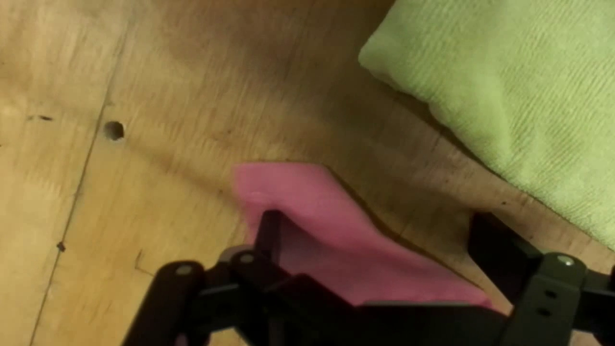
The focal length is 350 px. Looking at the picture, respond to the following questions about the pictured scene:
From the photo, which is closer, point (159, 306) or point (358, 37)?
point (159, 306)

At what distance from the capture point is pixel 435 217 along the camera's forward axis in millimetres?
163

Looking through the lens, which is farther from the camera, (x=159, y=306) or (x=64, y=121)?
(x=64, y=121)

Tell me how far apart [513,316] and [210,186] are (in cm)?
13.1

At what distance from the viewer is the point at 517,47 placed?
0.12 metres

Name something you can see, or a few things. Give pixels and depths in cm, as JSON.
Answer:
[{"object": "pink cloth", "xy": [297, 190], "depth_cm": 15.9}, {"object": "pale yellow cloth", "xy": [505, 105], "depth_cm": 12.7}]

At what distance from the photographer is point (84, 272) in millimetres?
184

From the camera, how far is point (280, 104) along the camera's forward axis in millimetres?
156

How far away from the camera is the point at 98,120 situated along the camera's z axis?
0.539 ft

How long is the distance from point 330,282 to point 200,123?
0.10 meters

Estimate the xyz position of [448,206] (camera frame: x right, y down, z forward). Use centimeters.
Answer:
(6.4, 1.4, 16.1)

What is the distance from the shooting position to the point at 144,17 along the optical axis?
152 mm

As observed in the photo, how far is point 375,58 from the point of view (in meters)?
0.12

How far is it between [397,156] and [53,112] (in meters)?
0.16

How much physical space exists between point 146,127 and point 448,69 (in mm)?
130

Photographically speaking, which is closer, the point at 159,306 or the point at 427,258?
the point at 159,306

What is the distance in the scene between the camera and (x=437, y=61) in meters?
0.11

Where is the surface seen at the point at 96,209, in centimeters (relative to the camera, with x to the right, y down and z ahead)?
(-10.5, 1.7, 17.5)
